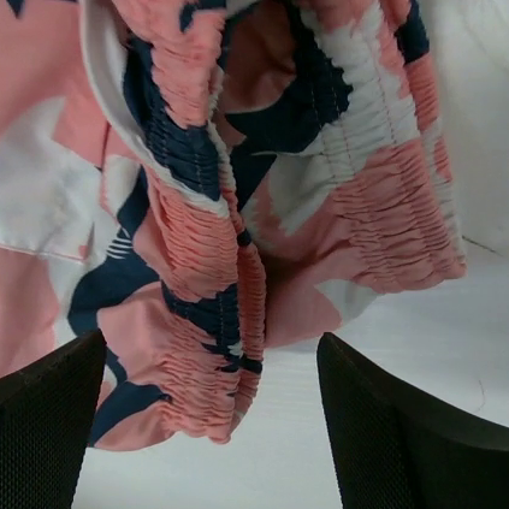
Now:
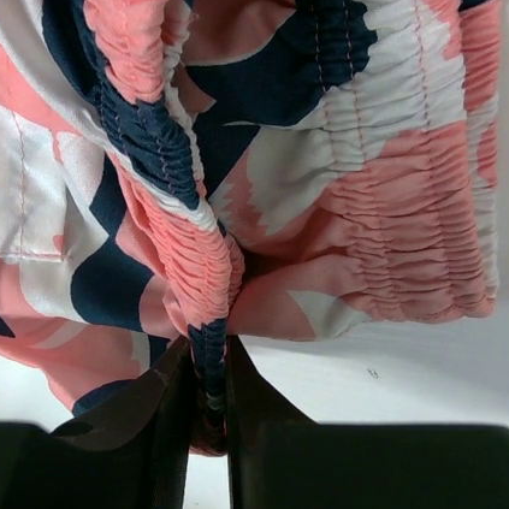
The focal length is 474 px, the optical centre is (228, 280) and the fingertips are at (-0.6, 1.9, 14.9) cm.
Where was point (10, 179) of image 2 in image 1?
[53, 199]
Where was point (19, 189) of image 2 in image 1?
[59, 207]
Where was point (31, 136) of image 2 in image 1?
[76, 170]
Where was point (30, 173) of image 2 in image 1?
[69, 197]
